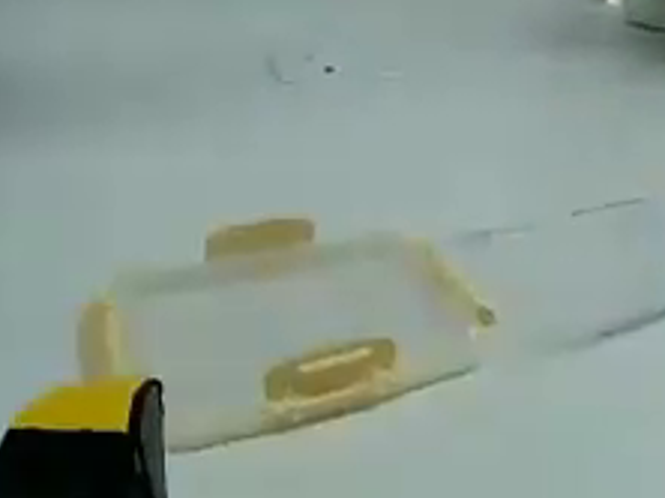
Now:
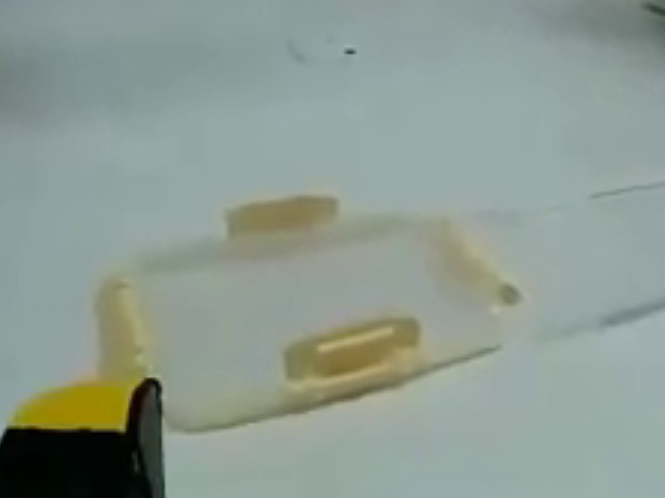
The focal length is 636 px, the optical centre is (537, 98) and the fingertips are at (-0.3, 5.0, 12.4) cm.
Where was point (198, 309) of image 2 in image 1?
[178, 331]
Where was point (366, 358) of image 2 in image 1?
[345, 379]
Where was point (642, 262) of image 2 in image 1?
[621, 279]
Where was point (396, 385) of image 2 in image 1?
[373, 406]
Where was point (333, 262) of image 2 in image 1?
[312, 283]
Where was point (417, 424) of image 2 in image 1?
[401, 441]
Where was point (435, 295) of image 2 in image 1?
[413, 316]
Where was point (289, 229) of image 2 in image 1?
[267, 250]
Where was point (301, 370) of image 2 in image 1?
[280, 391]
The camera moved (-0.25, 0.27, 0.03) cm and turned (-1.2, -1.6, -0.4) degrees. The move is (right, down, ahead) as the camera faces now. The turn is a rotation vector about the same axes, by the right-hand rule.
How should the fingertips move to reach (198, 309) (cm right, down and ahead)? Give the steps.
Match in image 1: (178, 331)
Lens distortion: too large to triangulate
Depth by eye ≈ 25.9 cm
Right of the camera ≈ -16.1 cm
Down from the camera ≈ 10.0 cm
Offset = (right, down, depth) - fingertips = (-16.1, 10.0, 25.9) - (-0.3, 5.0, 12.4) = (-15.8, 5.0, 13.5) cm
If I closed now, would that point be between the fingertips? no
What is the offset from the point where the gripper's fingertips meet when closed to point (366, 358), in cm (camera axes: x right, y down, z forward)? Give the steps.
Match in image 1: (345, 379)
Lens distortion: too large to triangulate
Depth by eye ≈ 23.9 cm
Right of the camera ≈ -7.0 cm
Down from the camera ≈ 10.7 cm
Offset = (right, down, depth) - fingertips = (-7.0, 10.7, 23.9) - (-0.3, 5.0, 12.4) = (-6.7, 5.7, 11.5) cm
If I closed now, would that point be between the fingertips? no
